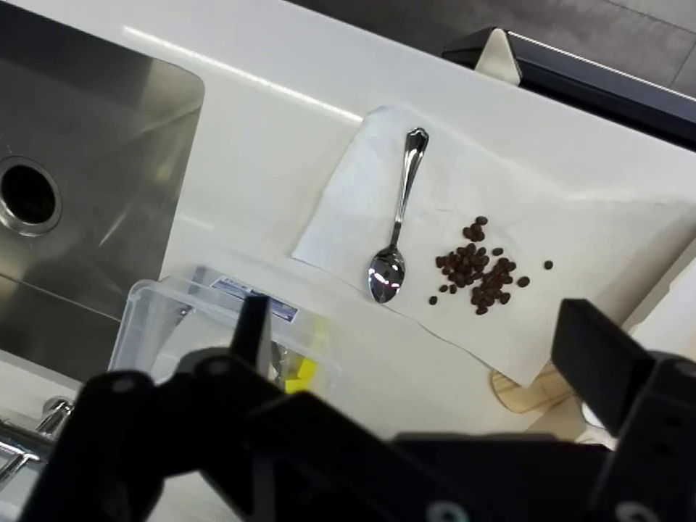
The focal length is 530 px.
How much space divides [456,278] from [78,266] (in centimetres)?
56.5

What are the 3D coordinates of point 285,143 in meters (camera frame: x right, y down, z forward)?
(-0.060, -0.112, 0.505)

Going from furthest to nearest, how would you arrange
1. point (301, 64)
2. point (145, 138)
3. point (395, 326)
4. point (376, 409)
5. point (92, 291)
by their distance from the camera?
point (92, 291), point (145, 138), point (376, 409), point (395, 326), point (301, 64)

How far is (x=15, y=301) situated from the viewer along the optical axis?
78.6 cm

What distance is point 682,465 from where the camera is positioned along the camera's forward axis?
0.084 metres

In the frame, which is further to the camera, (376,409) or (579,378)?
(376,409)

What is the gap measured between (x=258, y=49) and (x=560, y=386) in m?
0.441

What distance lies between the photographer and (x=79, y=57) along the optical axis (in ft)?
2.103

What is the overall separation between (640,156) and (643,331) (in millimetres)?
156

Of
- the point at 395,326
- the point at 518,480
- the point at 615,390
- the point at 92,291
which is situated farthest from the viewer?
the point at 92,291

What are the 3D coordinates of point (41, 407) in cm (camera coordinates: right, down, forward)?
(-39.7, 19.0, 66.4)

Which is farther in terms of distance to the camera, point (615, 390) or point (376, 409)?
point (376, 409)

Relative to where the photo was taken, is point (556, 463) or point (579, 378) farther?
point (579, 378)

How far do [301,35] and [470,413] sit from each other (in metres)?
0.421

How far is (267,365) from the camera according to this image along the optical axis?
0.481 feet

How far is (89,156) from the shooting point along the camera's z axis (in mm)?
704

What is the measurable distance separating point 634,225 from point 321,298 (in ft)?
0.978

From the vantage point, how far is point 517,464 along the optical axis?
91 mm

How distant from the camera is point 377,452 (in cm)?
8.3

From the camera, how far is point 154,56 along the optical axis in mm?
492

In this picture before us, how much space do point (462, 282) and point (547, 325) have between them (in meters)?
0.094

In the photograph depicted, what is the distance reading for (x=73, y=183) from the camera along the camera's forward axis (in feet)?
2.384

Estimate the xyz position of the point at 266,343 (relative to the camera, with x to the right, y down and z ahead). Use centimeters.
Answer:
(-2.2, 2.2, 13.8)
